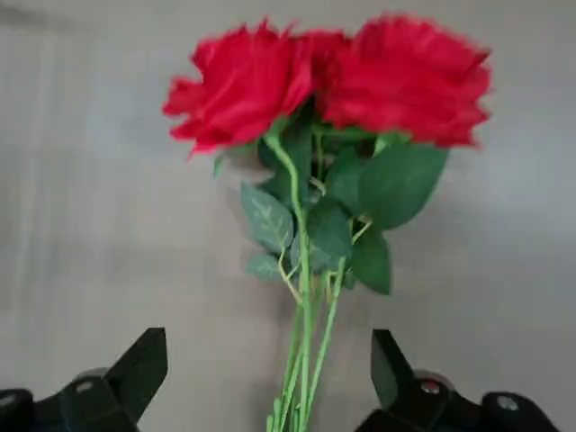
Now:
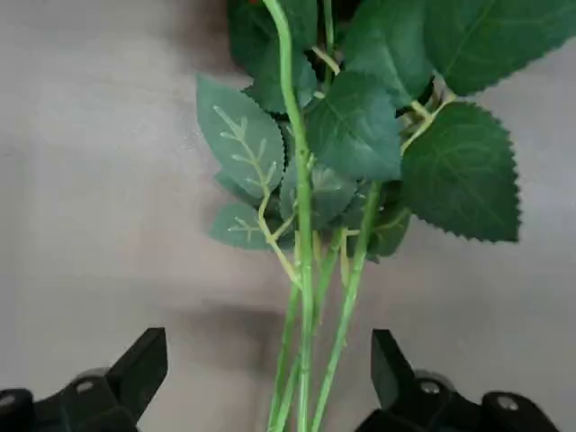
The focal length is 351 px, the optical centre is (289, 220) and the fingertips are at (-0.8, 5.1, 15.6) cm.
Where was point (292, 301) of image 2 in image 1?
[297, 313]
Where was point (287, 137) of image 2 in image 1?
[295, 220]
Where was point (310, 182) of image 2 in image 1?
[308, 248]
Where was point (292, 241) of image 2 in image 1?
[298, 278]
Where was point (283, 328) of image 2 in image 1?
[292, 329]
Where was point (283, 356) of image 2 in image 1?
[292, 347]
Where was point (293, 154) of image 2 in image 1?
[299, 231]
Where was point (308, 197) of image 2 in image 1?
[306, 256]
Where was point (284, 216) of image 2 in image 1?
[293, 264]
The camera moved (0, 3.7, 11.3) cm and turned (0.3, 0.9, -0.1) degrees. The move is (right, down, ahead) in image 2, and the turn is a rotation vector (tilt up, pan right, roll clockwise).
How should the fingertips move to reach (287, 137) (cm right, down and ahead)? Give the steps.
Same point in image 1: (295, 220)
Lens distortion: small
Corrected for the turn = (295, 220) rotated by (-0.3, -0.9, 0.1) degrees = (289, 222)
Disparity in y = 222 - 137 = 85 px
Pixels from centre = 222 - 220 = 2 px
Depth = (focal length × move down - pixels from centre × move ahead) / disparity = (351 × 3.7 - 2 × 11.3) / 85 = (1298.7 - 22.6) / 85 = 1276.1 / 85 = 15.0 cm
Right of the camera = (x - centre x) × depth / focal length = (287 - 289) × 15.0 / 351 = -0.1 cm
Down from the camera = (y - centre y) × depth / focal length = (137 - 220) × 15.0 / 351 = -3.5 cm
Offset = (right, down, depth) - fingertips = (-0.1, -3.5, 15.0) - (-0.8, 5.1, 15.6) = (0.7, -8.6, -0.6) cm
Between the fingers? no
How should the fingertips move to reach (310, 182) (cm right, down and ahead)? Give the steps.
Same point in image 1: (308, 248)
Lens distortion: small
Corrected for the turn = (308, 248) rotated by (-0.3, -0.9, 0.1) degrees = (302, 250)
Disparity in y = 250 - 182 = 68 px
Pixels from centre = 250 - 220 = 30 px
Depth = (focal length × move down - pixels from centre × move ahead) / disparity = (351 × 3.7 - 30 × 11.3) / 68 = (1298.7 - 339) / 68 = 959.7 / 68 = 14.1 cm
Right of the camera = (x - centre x) × depth / focal length = (310 - 289) × 14.1 / 351 = 0.8 cm
Down from the camera = (y - centre y) × depth / focal length = (182 - 220) × 14.1 / 351 = -1.5 cm
Offset = (right, down, depth) - fingertips = (0.8, -1.5, 14.1) - (-0.8, 5.1, 15.6) = (1.6, -6.6, -1.5) cm
Between the fingers? no
